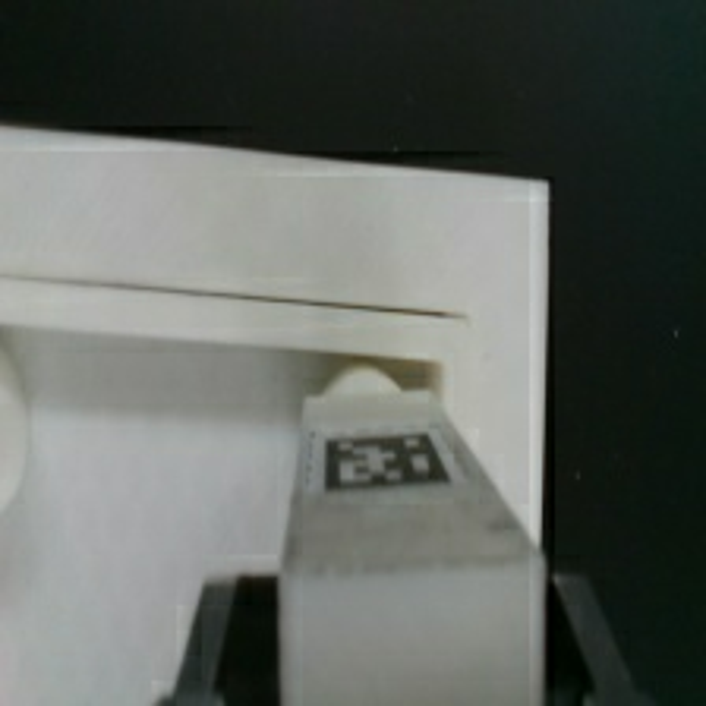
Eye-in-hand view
closest between point (474, 200) and point (575, 152) = point (474, 200)
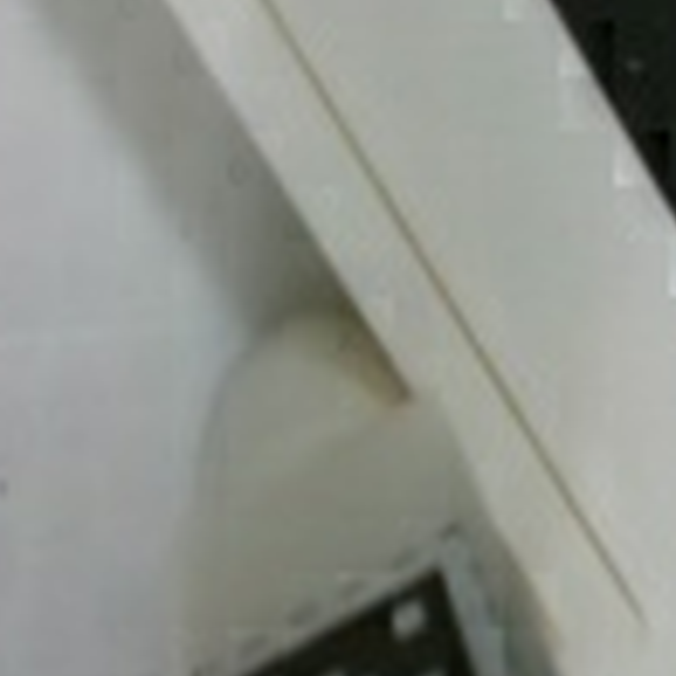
closest between point (196, 258) and point (582, 93) = point (582, 93)
